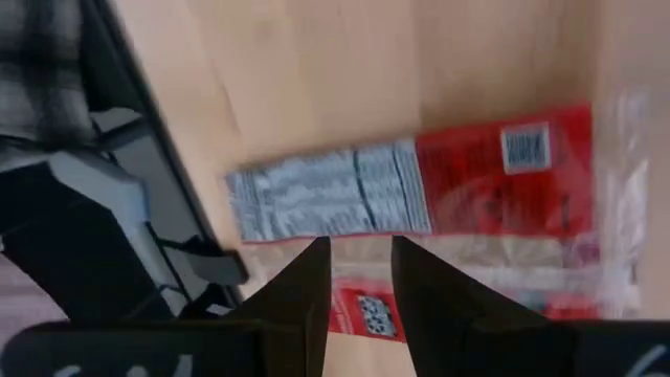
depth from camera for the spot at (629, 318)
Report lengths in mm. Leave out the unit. 130
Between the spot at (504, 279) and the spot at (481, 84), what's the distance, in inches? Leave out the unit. 3
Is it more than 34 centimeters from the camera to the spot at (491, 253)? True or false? false
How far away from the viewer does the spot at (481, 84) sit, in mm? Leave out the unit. 116
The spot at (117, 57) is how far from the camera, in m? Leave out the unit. 0.20
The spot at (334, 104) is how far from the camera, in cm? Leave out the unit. 15
